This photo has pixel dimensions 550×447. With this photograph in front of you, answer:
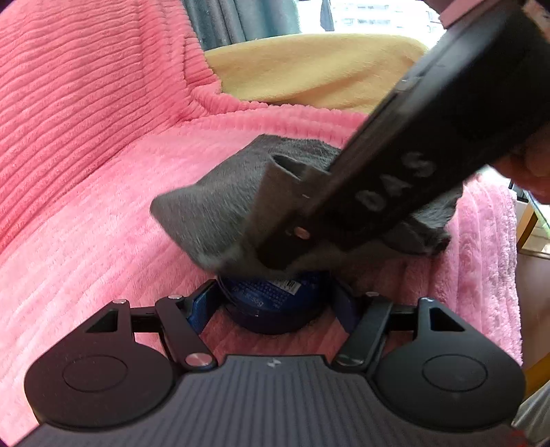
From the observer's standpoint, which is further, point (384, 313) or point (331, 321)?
point (331, 321)

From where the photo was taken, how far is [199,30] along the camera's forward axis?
0.471 meters

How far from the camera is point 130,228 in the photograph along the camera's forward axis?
21.2cm

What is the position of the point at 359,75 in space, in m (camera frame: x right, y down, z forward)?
(0.147, -0.257, 0.363)

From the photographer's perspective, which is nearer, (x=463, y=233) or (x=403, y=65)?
(x=463, y=233)

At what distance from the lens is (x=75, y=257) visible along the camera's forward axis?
187 millimetres

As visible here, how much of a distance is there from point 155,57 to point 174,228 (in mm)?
446

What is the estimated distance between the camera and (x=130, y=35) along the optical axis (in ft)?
1.046

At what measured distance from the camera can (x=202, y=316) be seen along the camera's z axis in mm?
110

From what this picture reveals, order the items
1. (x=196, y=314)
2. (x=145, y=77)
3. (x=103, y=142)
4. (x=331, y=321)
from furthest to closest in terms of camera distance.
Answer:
(x=145, y=77) > (x=103, y=142) > (x=331, y=321) > (x=196, y=314)

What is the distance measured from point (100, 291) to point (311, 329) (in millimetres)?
152

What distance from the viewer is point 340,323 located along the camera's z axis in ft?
0.367

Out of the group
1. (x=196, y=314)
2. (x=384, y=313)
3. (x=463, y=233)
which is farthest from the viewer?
(x=463, y=233)

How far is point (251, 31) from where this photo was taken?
0.448 metres

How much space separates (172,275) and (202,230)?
0.050 m

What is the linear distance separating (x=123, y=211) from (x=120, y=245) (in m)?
0.059

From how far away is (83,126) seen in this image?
0.296 meters

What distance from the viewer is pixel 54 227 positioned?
23.1 cm

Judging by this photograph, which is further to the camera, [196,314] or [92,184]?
[92,184]

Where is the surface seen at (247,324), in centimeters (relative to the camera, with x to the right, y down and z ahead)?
(-1.3, 4.9, 12.2)

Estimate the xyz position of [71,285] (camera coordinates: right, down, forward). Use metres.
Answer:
(-0.168, 0.049, 0.160)

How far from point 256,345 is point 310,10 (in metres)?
1.854

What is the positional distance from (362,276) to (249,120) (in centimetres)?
32.7
